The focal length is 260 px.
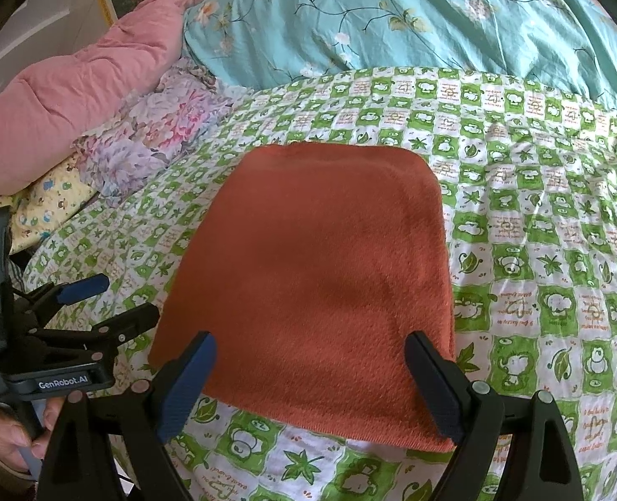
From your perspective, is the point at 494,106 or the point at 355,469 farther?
the point at 494,106

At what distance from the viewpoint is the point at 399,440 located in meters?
0.110

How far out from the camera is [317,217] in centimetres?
20.8

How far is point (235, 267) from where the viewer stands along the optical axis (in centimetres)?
19.8

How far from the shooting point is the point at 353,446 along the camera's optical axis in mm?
130

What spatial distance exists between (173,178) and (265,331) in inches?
17.26

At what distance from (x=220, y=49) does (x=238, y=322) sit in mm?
674

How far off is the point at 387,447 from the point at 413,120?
395 millimetres

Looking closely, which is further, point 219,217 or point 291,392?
point 219,217

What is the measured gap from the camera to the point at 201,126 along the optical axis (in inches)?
21.07

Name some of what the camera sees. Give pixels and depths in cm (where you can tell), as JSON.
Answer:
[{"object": "teal floral quilt", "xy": [396, 29]}, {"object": "yellow printed cloth", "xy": [48, 200]}, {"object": "floral pillow", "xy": [156, 129], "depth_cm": 48.1}, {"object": "pink quilt", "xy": [74, 94]}]

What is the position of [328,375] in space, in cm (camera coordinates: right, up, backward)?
(1.2, -7.5, -14.2)

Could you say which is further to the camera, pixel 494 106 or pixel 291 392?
pixel 494 106

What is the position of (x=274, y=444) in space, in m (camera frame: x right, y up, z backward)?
(-0.023, -0.130, -0.138)

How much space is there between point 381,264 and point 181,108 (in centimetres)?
60.5

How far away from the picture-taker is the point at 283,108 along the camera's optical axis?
47.5 cm

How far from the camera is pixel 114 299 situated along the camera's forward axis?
10.50 inches

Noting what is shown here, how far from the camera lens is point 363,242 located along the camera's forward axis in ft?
0.604
